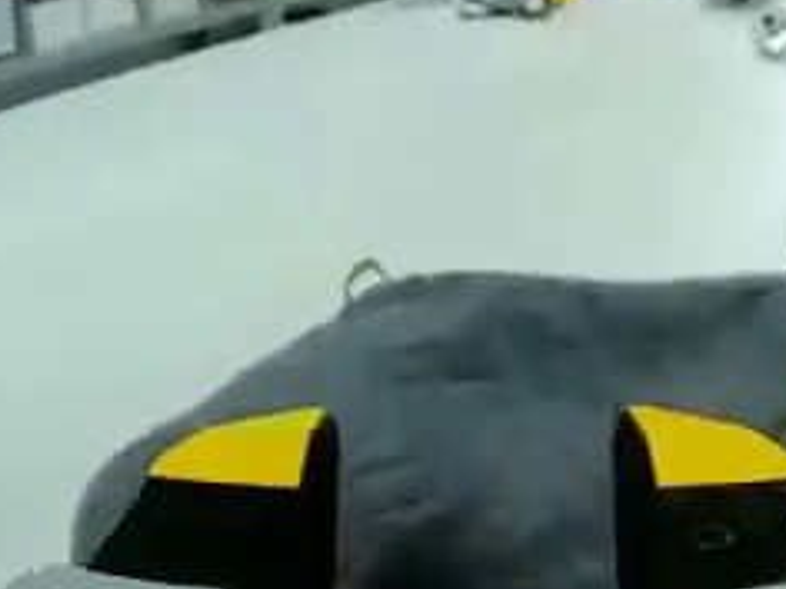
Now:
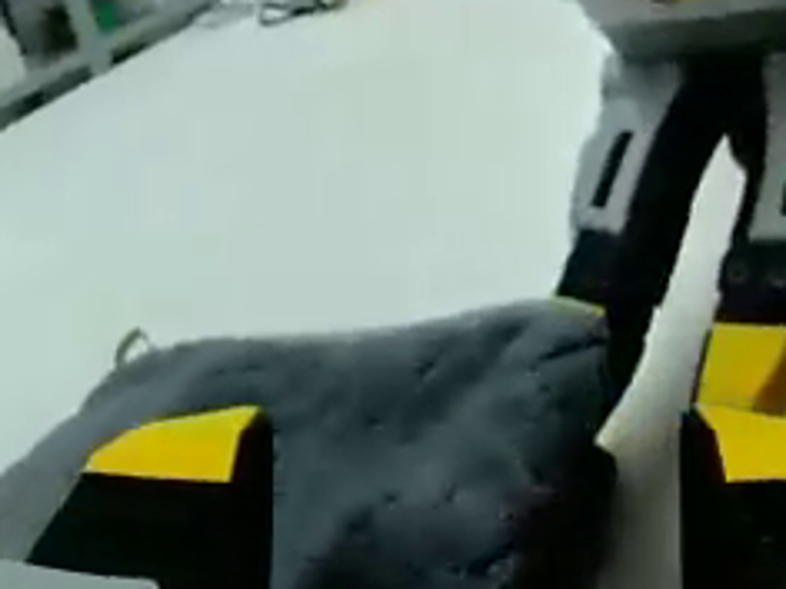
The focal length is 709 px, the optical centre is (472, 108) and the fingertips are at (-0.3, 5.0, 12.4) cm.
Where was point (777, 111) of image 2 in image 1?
out of view
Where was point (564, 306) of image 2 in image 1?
out of view
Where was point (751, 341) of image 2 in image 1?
out of view
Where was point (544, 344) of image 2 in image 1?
out of view
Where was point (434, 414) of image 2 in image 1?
[716, 340]
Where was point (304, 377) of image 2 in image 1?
[597, 313]
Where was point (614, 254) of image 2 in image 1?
out of view
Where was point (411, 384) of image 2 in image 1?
[693, 315]
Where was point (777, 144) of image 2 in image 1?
out of view
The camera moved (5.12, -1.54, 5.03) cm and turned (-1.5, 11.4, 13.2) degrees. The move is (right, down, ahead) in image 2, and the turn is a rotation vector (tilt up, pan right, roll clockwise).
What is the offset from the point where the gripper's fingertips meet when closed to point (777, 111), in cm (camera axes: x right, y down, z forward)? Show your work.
Same point in image 1: out of view, so can't triangulate
Estimated depth ≈ 18.5 cm
Right of the camera ≈ 8.5 cm
Down from the camera ≈ 0.1 cm
From the fingertips = (right, down, depth) - fingertips = (8.5, 0.1, 18.5) - (-0.3, 5.0, 12.4) = (8.8, -4.9, 6.1) cm
Between the fingers? no
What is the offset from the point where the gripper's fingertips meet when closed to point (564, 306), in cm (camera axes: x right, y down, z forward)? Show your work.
Same point in image 1: out of view, so can't triangulate
Estimated depth ≈ 17.9 cm
Right of the camera ≈ 2.4 cm
Down from the camera ≈ 5.2 cm
From the fingertips = (right, down, depth) - fingertips = (2.4, 5.2, 17.9) - (-0.3, 5.0, 12.4) = (2.7, 0.2, 5.5) cm
Between the fingers? no
